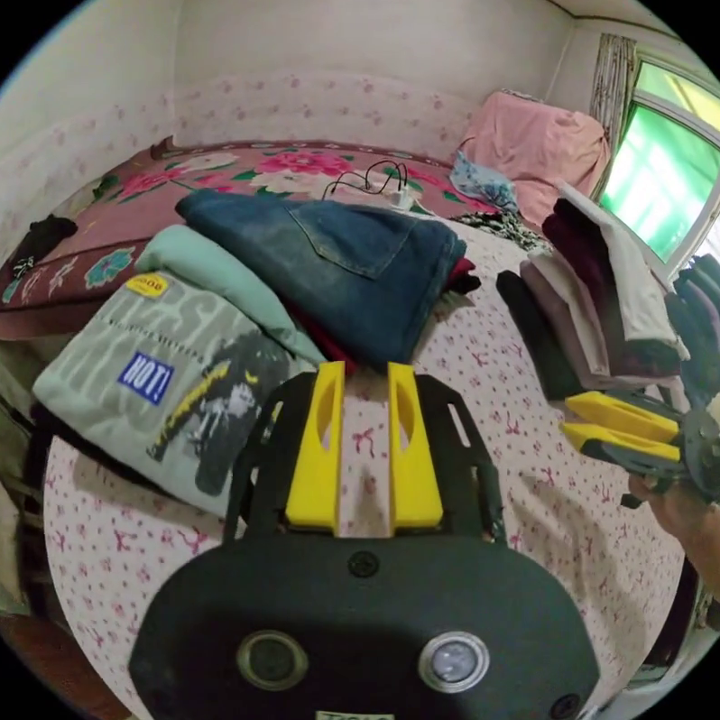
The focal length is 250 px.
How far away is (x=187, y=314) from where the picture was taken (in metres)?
0.174

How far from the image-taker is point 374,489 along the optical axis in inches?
8.69

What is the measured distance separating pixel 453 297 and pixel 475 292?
6.0 centimetres

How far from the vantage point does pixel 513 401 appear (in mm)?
300

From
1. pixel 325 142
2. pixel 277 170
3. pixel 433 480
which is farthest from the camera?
pixel 325 142

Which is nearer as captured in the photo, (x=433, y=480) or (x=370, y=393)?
(x=433, y=480)

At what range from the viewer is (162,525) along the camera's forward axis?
0.164 metres

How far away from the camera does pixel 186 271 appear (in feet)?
0.619

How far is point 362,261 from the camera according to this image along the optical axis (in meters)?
0.272

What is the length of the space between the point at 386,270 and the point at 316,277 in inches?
3.46

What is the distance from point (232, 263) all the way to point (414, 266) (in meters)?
0.200

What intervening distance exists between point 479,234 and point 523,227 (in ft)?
1.533

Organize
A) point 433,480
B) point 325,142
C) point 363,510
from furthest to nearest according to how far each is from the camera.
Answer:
point 325,142
point 363,510
point 433,480

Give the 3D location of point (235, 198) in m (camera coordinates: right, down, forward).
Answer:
(-0.142, -0.183, 0.234)

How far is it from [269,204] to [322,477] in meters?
0.289

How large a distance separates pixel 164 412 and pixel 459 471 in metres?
0.171

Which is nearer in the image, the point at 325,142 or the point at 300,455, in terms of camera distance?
the point at 300,455

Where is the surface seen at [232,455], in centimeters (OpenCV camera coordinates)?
(-8.6, 6.3, 15.0)

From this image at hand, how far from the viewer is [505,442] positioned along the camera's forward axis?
10.39 inches

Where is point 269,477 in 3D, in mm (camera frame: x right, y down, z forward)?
(-28, 35, 69)

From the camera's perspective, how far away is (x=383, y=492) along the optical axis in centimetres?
21.5

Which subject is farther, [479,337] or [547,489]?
[479,337]

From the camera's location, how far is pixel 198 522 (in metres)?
0.175
